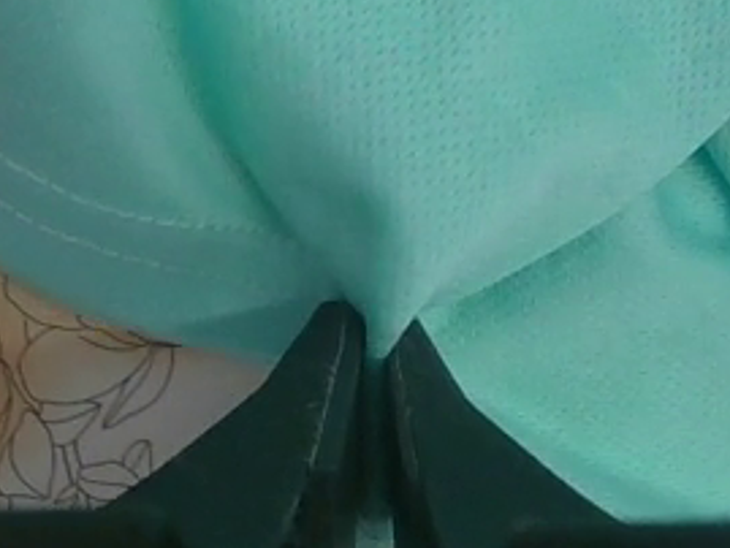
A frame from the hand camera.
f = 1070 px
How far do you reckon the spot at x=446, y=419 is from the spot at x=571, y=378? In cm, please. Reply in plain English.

Taking depth into account, the spot at x=446, y=419 and the spot at x=571, y=378 are 5.8 cm apart.

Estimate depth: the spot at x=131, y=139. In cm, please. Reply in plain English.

The z-distance from the camera to the spot at x=131, y=139 is 13.1 cm.

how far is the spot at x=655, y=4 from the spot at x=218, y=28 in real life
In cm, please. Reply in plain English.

A straight line from the spot at x=218, y=28 to the spot at x=655, y=4 would be 5.6 cm long.

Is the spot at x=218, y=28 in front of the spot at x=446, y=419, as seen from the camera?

No

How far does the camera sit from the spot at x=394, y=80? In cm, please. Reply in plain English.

The camera sees the spot at x=394, y=80 at a depth of 12.6 cm.

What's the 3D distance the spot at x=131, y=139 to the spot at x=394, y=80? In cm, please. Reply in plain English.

Between the spot at x=131, y=139 and the spot at x=394, y=80, the distance is 3.3 cm.

